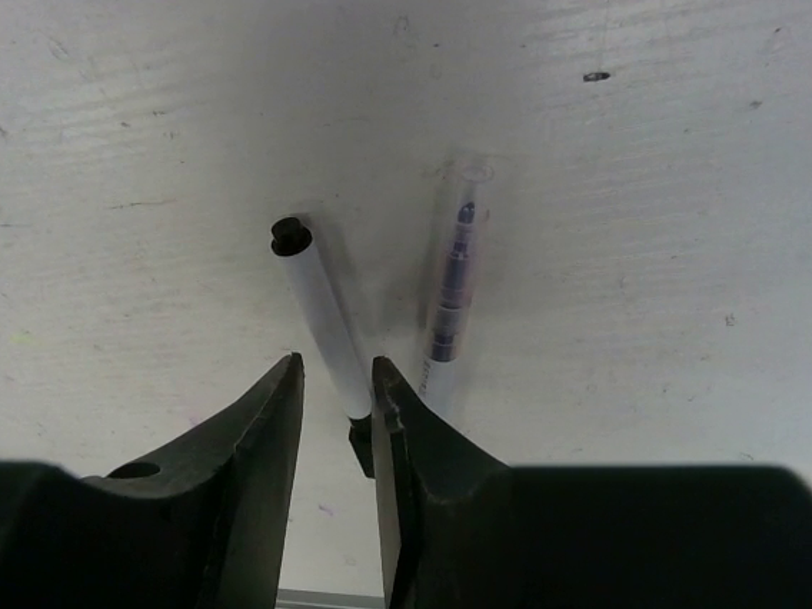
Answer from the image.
How far to the side of the end effector does the white pen at pixel [323, 322] lie?
left by 0.003 metres
In the direction the gripper is pointing, how far off is the white pen at pixel [323, 322]?
0.010 metres
